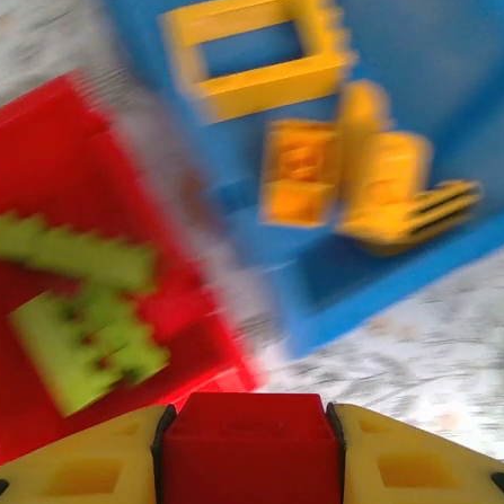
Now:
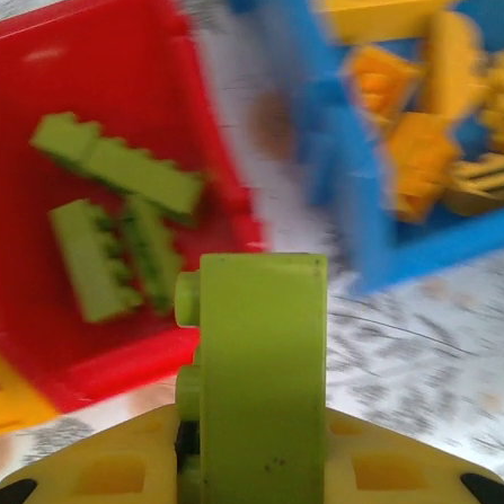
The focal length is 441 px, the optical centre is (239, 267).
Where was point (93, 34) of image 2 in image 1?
[23, 142]
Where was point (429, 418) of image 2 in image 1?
hidden
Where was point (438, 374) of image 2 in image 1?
[397, 405]
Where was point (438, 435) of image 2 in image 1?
hidden
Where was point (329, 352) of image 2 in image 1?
hidden
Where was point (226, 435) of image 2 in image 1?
moved
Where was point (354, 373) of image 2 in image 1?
hidden
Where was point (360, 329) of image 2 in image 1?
[317, 378]
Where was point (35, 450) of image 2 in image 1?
out of view
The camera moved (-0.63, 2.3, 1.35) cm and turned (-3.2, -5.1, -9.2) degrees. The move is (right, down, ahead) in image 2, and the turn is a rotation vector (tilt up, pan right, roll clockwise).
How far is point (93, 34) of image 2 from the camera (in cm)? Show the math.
Match in image 1: (23, 142)
Lens distortion: small
Without the rotation = (23, 142) rotated by (3.2, 5.1, 9.2) degrees = (90, 91)
Parallax in y = 91 - 34 = 57 px
Pixels from centre = 91 - 267 = -176 px
Depth = (focal length * move down - pixels from centre * move ahead) / parallax = (441 * 2.3 - (-176) * 1.35) / 57 = (1014.3 - (-237.6)) / 57 = 1251.9 / 57 = 22.0 cm
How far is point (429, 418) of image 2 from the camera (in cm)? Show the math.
Match in image 1: hidden, so can't triangulate
Estimated depth ≈ 23.3 cm
